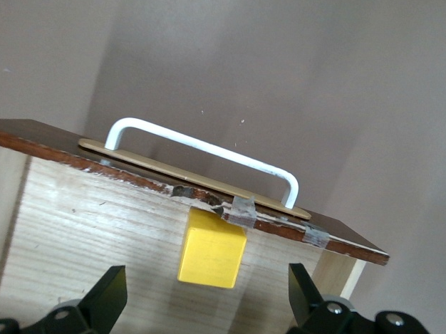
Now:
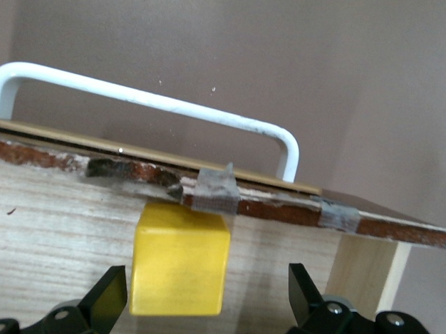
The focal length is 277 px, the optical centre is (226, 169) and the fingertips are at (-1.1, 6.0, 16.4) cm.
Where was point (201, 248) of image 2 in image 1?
[227, 244]
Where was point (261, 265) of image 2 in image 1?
[263, 261]
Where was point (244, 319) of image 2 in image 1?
[246, 297]
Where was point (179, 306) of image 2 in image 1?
[208, 279]
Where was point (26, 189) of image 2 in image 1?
[114, 190]
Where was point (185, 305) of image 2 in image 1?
[212, 279]
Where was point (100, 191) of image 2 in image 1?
[160, 197]
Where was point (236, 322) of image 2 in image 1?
[240, 299]
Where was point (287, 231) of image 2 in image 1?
[284, 240]
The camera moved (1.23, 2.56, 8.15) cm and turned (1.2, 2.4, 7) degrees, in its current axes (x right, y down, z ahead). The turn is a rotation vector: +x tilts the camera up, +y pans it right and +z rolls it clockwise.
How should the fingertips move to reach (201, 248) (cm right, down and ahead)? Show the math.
Match in image 1: (227, 244)
Lens distortion: small
Corrected for the turn = (227, 244) rotated by (-1.2, -2.4, -7) degrees = (225, 250)
Shift in x = 225 - 201 = 24 px
Pixels from centre = 225 - 226 = -1 px
Depth = (focal length × move right - pixels from centre × move ahead) / shift = (277 × 1.23 - (-1) × 8.15) / 24 = (340.71 - (-8.15)) / 24 = 348.86 / 24 = 14.5 cm
Right of the camera = (x - centre x) × depth / focal length = (201 - 226) × 14.5 / 277 = -1.3 cm
Down from the camera = (y - centre y) × depth / focal length = (248 - 169) × 14.5 / 277 = 4.1 cm
Offset = (right, down, depth) - fingertips = (-1.3, 4.1, 14.5) - (-1.1, 6.0, 16.4) = (-0.2, -1.9, -1.9) cm
Would closing now pinch that exact spot? no
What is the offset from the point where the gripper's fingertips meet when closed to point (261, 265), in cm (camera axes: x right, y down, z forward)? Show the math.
Match in image 1: (263, 261)
Lens distortion: small
Corrected for the turn = (263, 261) rotated by (-1.2, -2.4, -7) degrees = (263, 262)
Shift in y = 262 - 265 = -3 px, too small to triangulate
Depth ≈ 20.1 cm
Right of the camera = (x - centre x) × depth / focal length = (261 - 226) × 20.1 / 277 = 2.5 cm
Down from the camera = (y - centre y) × depth / focal length = (265 - 169) × 20.1 / 277 = 7.0 cm
Offset = (right, down, depth) - fingertips = (2.5, 7.0, 20.1) - (-1.1, 6.0, 16.4) = (3.6, 1.0, 3.7) cm
Would closing now pinch that exact spot? no
